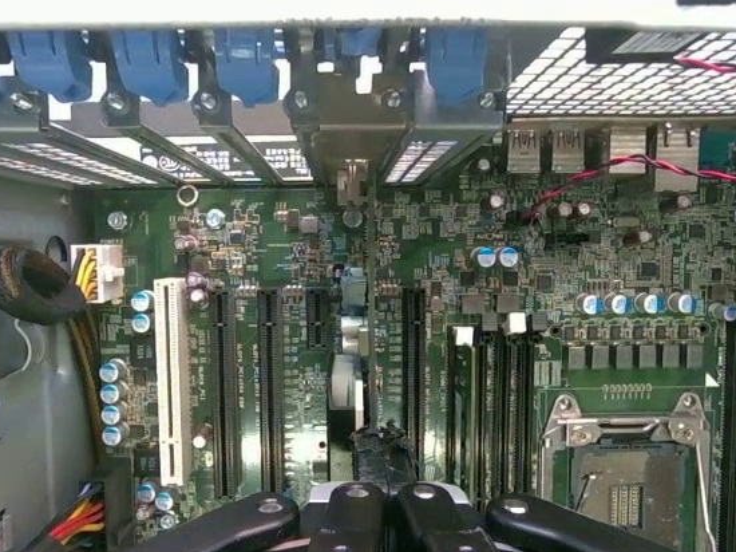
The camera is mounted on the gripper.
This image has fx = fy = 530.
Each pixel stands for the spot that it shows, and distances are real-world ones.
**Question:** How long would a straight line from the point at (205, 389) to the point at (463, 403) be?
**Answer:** 11.2 cm.

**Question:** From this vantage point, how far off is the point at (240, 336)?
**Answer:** 22.5 cm.

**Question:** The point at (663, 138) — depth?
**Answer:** 20.0 cm.

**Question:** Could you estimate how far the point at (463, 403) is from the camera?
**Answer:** 23.0 cm.

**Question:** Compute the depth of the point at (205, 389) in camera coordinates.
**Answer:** 22.5 cm.

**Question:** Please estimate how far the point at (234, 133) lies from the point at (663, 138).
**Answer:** 16.2 cm.

